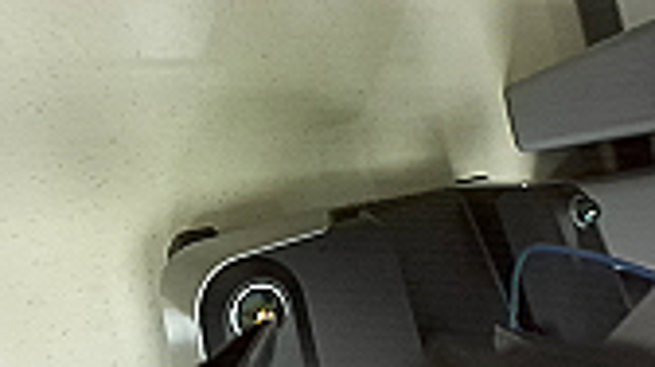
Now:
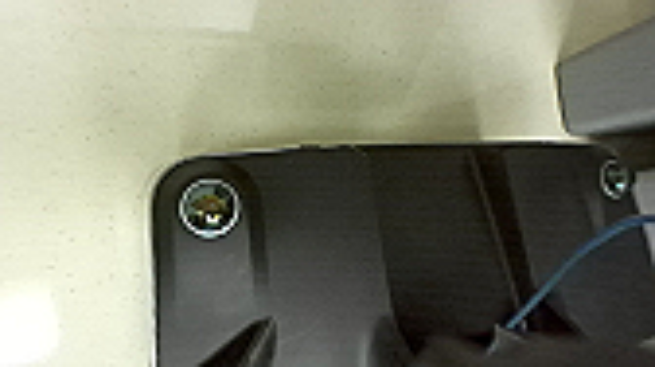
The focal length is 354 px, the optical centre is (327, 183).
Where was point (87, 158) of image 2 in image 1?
[72, 240]
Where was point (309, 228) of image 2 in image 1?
[347, 310]
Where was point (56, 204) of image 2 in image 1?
[41, 297]
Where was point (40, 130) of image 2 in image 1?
[14, 217]
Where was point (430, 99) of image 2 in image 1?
[404, 134]
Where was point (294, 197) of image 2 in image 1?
[330, 282]
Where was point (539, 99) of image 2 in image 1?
[495, 123]
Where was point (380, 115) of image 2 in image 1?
[361, 155]
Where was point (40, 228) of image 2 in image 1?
[26, 326]
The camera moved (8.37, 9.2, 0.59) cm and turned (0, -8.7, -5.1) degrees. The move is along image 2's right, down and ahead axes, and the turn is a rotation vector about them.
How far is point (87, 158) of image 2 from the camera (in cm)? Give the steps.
Same point in image 1: (72, 240)
Lens distortion: small
With the camera's turn undone = (72, 240) rotated by (0, 8.7, 5.1) degrees = (143, 216)
Shift in y = 216 − 158 = 58 px
Pixels from centre = 216 − 183 = 33 px
Depth = (focal length × move down − pixels from centre × move ahead) / shift = (354 × 9.2 − 33 × 0.59) / 58 = (3256.8 − 19.47) / 58 = 3237.33 / 58 = 55.8 cm
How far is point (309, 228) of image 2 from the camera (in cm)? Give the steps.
Same point in image 1: (347, 310)
Lens distortion: small
With the camera's turn undone = (347, 310) rotated by (0, 8.7, 5.1) degrees = (390, 316)
Shift in y = 316 − 228 = 88 px
Pixels from centre = 316 − 183 = 133 px
Depth = (focal length × move down − pixels from centre × move ahead) / shift = (354 × 9.2 − 133 × 0.59) / 88 = (3256.8 − 78.47) / 88 = 3178.33 / 88 = 36.1 cm
